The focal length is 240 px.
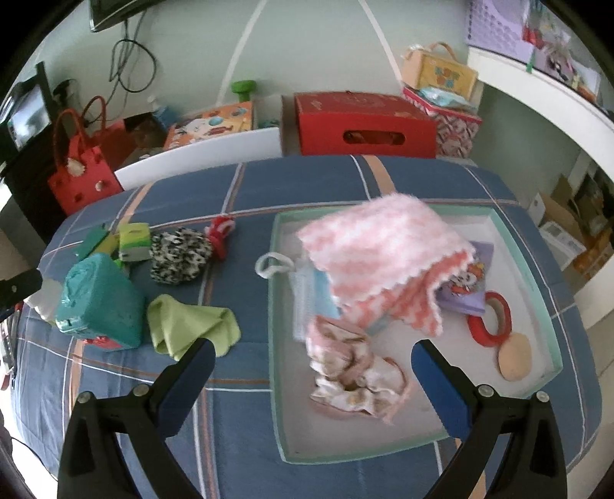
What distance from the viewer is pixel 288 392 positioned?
6.78 inches

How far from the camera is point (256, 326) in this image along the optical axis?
0.680 ft

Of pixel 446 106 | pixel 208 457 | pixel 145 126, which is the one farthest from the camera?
pixel 145 126

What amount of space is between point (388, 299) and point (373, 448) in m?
0.12

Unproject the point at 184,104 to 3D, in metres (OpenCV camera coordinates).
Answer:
(-0.395, -0.517, 0.521)

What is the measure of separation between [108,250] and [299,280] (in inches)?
10.82

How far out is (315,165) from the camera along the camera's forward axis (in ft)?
1.18

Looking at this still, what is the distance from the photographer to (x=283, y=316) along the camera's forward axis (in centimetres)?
19.9

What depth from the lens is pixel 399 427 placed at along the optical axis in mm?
150

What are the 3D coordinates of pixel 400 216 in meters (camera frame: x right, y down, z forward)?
(0.077, -0.047, 0.189)

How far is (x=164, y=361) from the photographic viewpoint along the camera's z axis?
0.19 metres

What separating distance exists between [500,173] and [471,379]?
1136mm

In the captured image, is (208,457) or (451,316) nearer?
(208,457)

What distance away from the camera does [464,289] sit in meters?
0.18

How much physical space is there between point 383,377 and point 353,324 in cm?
4.7

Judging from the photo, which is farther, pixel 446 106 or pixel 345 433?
pixel 446 106

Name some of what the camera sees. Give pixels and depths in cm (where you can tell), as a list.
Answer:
- pink cloth [383,253]: 19.1 cm
- red box [365,123]: 42.8 cm
- tray [521,281]

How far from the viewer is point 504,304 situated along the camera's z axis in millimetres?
184
